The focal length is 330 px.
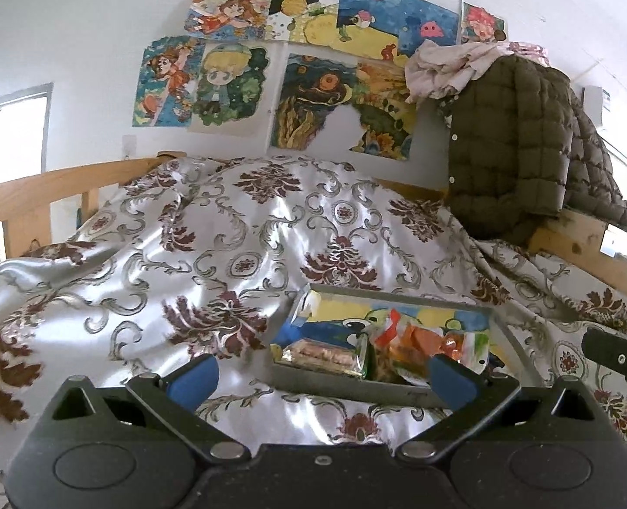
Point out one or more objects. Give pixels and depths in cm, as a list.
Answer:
- orange snack bag (425, 340): 34.7 cm
- shallow metal tray (355, 384): 32.8 cm
- olive quilted jacket (507, 151): 77.0 cm

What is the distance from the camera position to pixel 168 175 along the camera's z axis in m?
0.807

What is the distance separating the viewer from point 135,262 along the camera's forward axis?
40.5 cm

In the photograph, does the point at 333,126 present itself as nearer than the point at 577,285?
No

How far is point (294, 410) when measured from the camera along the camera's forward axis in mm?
293

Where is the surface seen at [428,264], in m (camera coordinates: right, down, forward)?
(0.257, 0.019, 0.702)

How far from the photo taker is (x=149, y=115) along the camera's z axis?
1.045 meters

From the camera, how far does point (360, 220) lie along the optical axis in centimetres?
74.9

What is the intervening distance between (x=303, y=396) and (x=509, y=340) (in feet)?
1.134

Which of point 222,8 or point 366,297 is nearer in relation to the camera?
point 366,297

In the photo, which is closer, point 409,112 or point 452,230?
point 452,230

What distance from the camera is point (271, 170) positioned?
0.815 meters

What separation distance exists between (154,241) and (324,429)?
382mm

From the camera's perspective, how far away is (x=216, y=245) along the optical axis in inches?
23.84

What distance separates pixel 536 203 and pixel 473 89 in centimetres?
41.9

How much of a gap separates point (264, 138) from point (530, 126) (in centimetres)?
87.3

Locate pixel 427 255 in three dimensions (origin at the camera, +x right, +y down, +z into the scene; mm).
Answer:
(261, 0, 718)

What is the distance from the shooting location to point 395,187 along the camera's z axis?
45.74 inches
